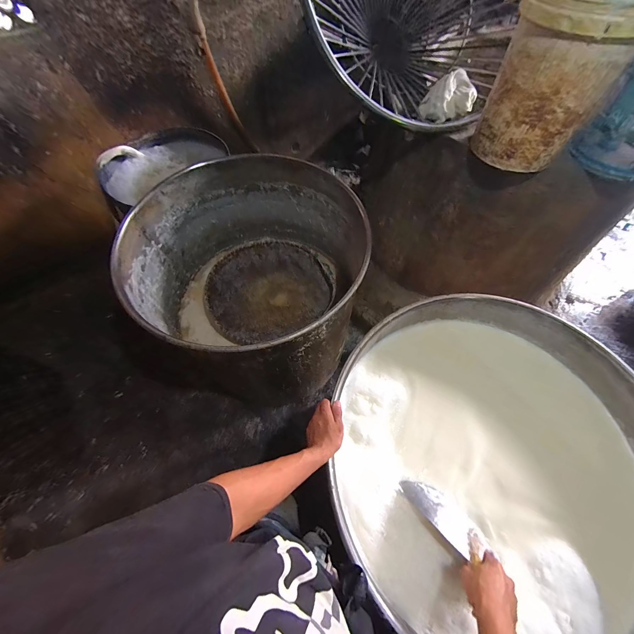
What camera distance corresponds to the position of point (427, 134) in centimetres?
105.9

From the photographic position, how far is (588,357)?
74.7cm

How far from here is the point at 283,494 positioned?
0.454 meters

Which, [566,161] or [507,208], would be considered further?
[507,208]

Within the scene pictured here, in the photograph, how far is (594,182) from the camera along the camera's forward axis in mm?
988

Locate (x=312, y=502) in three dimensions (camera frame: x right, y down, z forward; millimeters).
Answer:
(-11, 466, 710)

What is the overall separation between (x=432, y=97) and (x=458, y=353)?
905mm

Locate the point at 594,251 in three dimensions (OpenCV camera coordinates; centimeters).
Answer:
(188.1, -44.6, 191.2)

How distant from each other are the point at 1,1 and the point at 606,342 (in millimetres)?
3415

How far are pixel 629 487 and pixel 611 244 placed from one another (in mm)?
2022

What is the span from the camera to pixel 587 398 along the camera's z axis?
30.01 inches

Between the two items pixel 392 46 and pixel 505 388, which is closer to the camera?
pixel 505 388

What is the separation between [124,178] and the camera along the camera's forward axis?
140.6cm

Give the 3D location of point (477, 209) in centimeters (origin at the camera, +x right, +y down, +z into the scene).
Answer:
(62.5, -41.9, 109.4)

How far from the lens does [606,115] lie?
31.73 inches

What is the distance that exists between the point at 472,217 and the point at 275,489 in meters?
1.189

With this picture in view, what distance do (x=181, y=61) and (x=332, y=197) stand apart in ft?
4.141

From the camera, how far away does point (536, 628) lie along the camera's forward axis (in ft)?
1.740

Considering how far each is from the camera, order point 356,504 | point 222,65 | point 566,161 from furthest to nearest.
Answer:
point 222,65 → point 566,161 → point 356,504

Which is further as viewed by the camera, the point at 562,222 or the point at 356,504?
the point at 562,222

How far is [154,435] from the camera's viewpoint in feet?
4.378

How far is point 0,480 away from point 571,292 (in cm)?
279.7

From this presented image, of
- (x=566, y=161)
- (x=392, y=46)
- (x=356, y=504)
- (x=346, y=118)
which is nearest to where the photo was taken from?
(x=356, y=504)
